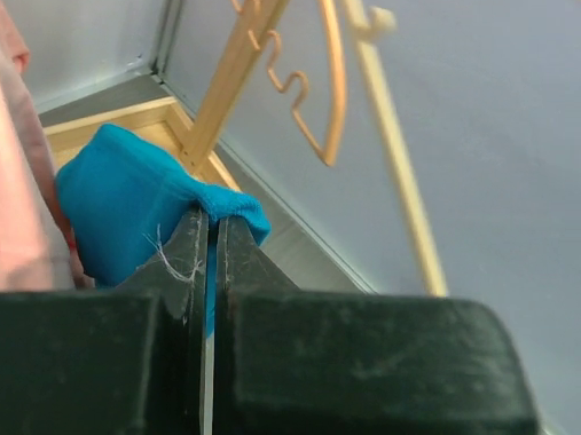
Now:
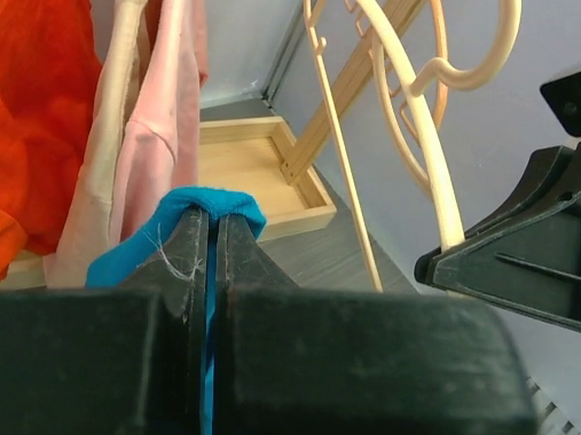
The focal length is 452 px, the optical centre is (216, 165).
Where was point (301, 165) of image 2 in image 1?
[202, 151]
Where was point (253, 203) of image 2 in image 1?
moved
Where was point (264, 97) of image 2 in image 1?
[153, 72]
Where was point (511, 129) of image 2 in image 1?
[419, 91]
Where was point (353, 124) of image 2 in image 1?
[253, 94]
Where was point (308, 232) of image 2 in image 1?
hidden
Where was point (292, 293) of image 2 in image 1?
on the gripper
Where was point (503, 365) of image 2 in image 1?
on the gripper
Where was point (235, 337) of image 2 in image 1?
on the gripper
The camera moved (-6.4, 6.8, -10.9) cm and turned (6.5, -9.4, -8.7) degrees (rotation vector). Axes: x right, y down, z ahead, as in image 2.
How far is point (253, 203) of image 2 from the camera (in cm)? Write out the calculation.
Same point in image 1: it moved, so can't triangulate
Estimated depth ≈ 13.8 cm
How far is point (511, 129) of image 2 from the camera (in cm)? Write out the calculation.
Same point in image 1: (419, 91)
Lens distortion: small
Without the rotation = (419, 91) rotated by (-6.5, 9.4, 8.7) degrees = (520, 178)
Parallax in y = 178 − 129 = 49 px
Pixels from centre = 178 − 165 = 13 px
Depth = (focal length × move down − pixels from centre × move ahead) ÷ parallax = (452 × 6.8 − 13 × (-10.9)) ÷ 49 = (3073.6 − (-141.7)) ÷ 49 = 3215.3 ÷ 49 = 65.6 cm
